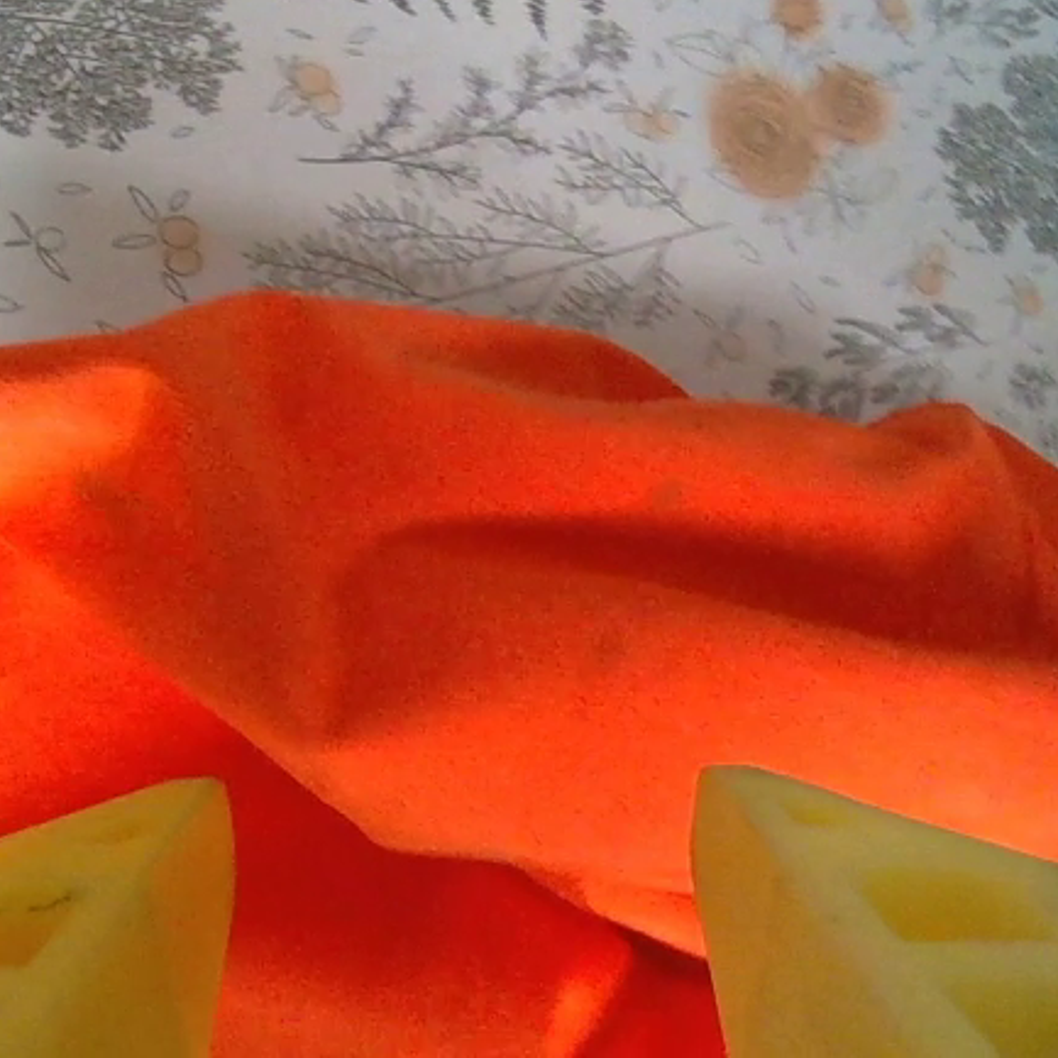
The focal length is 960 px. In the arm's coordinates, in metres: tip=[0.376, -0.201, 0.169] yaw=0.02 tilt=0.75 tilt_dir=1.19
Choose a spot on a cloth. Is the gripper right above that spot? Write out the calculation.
Cloth: pixel (433, 580)
Where the gripper would land: (345, 779)
Gap right in the picture ≈ 0.016 m
Gap up in the picture ≈ 0.031 m
Picture right, in the arm's axes = (cos(yaw), sin(yaw)) = (cos(0.02), sin(0.02)) = (1.000, 0.020)
Picture up, in the arm's axes = (-sin(yaw), cos(yaw)) = (-0.020, 1.000)
Move = gap right × picture right + gap up × picture up = 0.016 × (1.000, 0.020) + 0.031 × (-0.020, 1.000) = (0.015, 0.031) m
Goal = tip + move = (0.376, -0.201) + (0.015, 0.031) = (0.391, -0.170) m
Length of the move = √(0.015² + 0.031²) = 0.034 m
Lined up (within 0.02 m)? 0.034 ≥ 0.02, so no
